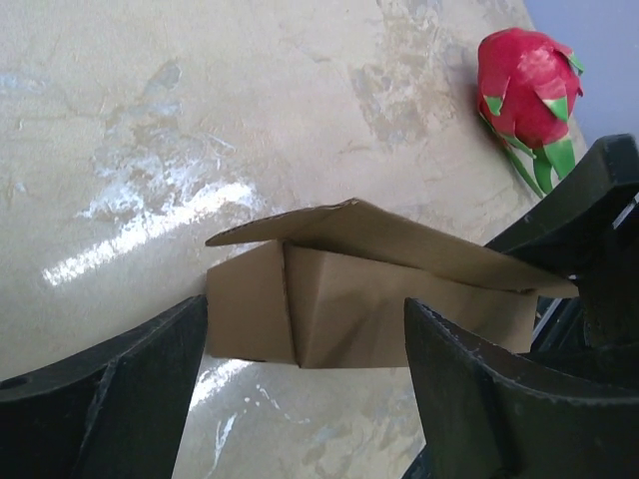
the depth move for the dragon fruit near <529, 74> to reach the paper box near <312, 298>, relative to the camera, is closer
In image coordinates, the gripper lies on the following side of the dragon fruit near <529, 74>: left.
Carrying the dragon fruit near <529, 74> to the paper box near <312, 298> means a horizontal move to the left in the frame.
the on-screen vertical direction for getting the paper box near <312, 298> to the dragon fruit near <529, 74> is up
